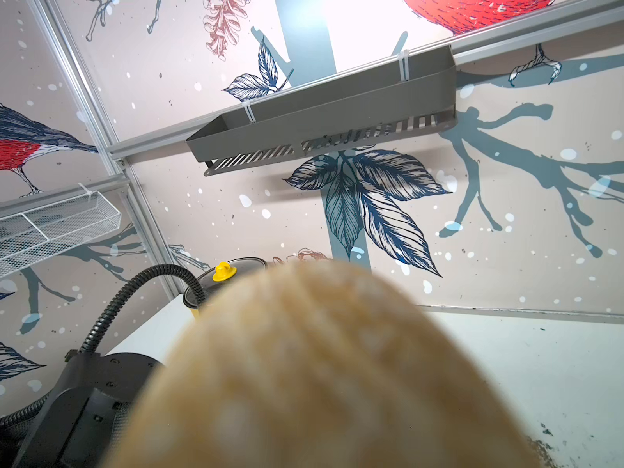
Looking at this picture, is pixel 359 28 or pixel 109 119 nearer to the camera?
pixel 359 28

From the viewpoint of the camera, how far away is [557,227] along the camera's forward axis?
0.420 metres

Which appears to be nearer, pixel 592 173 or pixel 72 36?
pixel 592 173

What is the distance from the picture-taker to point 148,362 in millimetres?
218

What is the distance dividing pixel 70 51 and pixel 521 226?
3.365 feet

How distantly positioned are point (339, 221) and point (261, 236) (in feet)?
0.709

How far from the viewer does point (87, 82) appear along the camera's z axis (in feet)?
2.156

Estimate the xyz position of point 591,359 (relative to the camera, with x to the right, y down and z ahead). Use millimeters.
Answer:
(395, 166, 360)

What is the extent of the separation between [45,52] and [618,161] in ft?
3.657

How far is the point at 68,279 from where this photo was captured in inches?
25.25

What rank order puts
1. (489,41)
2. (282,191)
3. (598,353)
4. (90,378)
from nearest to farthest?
(90,378), (489,41), (598,353), (282,191)

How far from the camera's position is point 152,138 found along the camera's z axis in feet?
2.014

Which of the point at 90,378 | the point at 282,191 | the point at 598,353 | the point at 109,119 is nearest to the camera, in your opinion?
the point at 90,378

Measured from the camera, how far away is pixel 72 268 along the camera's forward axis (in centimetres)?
64.8

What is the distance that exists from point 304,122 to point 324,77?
7.29 inches

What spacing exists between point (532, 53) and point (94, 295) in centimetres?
99.5

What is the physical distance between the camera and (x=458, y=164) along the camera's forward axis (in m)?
0.443

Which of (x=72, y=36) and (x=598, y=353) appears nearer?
(x=598, y=353)

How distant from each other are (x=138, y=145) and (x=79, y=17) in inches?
11.10

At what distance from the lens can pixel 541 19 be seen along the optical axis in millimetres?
301

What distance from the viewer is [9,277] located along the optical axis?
1.835 ft

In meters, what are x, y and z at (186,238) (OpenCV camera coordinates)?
(-0.365, 0.011, 0.777)

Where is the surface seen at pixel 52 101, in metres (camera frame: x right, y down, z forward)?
(-0.601, -0.286, 0.621)
